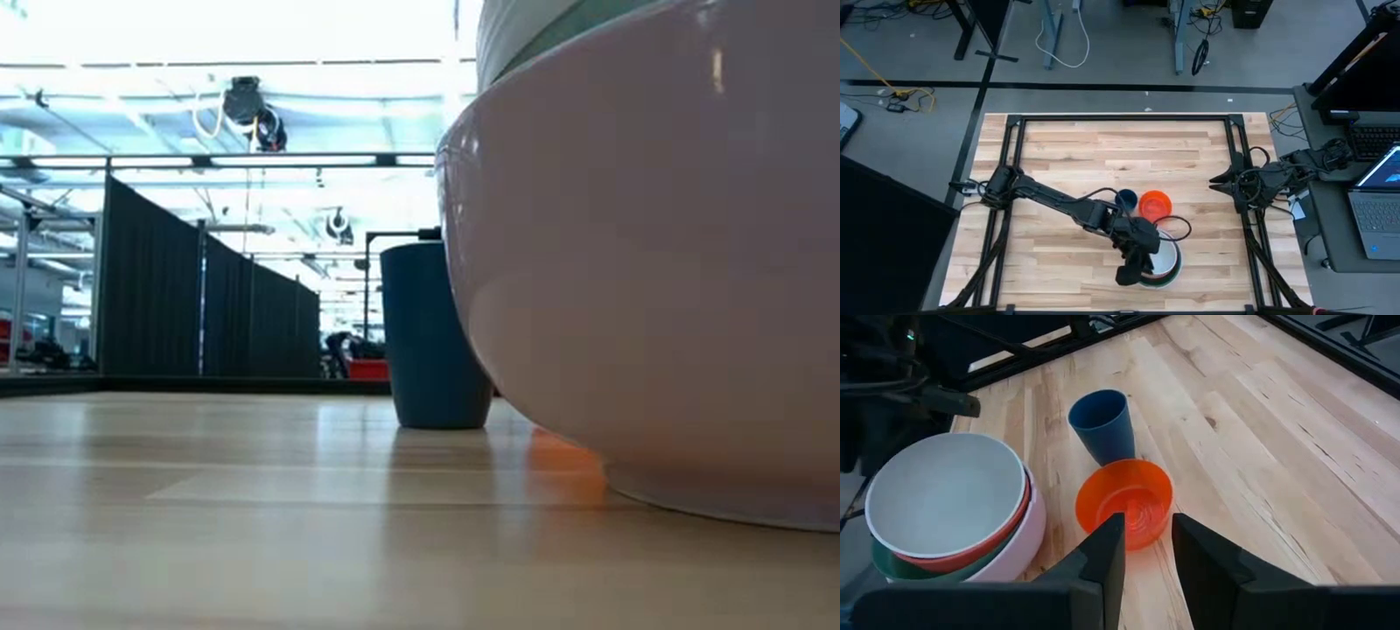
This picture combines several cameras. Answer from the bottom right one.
Question: how much do we shift the wrist sideways to center the fingers on the green bowl @ (892, 564)
I need it in centimeters.
Answer: Left 24.6 cm.

Question: I need the approach-axis distance from the fingertips to the red bowl @ (1019, 512). I need it in centimeters.
Answer: ~16.7 cm.

Question: Should the TCP slide left or right to align with the red bowl @ (1019, 512)?
Answer: Left.

Question: How much further along its pointing direction must the tool tip go to reach the level of the green bowl @ (892, 564), in centimeters?
Answer: ~14.3 cm.

